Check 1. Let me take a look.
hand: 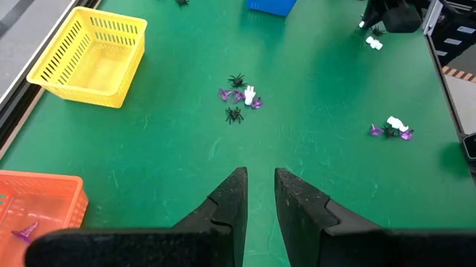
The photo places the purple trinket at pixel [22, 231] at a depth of 27.8 centimeters.
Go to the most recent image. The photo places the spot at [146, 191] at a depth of 32.3 centimeters.
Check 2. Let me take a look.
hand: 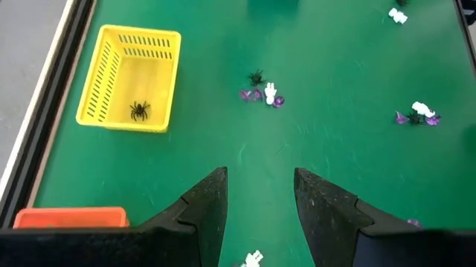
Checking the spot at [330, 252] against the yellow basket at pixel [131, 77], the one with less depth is the spot at [330, 252].
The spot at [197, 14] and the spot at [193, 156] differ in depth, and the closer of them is the spot at [193, 156].
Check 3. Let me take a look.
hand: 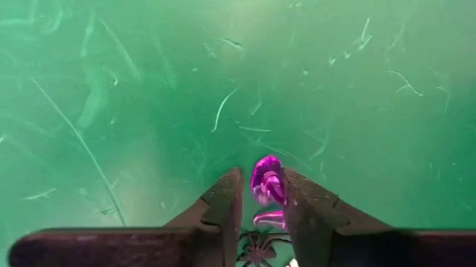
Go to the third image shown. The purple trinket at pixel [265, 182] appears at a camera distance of 10.5 centimeters.
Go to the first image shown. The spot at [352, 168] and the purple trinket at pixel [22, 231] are 45.1 centimeters apart.
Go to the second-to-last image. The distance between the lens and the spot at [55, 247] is 3.5 centimeters.
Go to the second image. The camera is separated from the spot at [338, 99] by 41.2 centimeters.
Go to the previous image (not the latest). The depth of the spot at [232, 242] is 32.7 centimeters.
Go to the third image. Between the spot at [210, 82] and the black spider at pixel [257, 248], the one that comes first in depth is the spot at [210, 82].
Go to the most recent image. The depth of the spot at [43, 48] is 7.8 centimeters.
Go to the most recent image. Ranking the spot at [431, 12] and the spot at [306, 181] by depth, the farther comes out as the spot at [431, 12].
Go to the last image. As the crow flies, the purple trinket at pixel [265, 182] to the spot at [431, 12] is 10.9 centimeters.
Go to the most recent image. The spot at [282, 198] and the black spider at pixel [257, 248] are 3.4 centimeters apart.
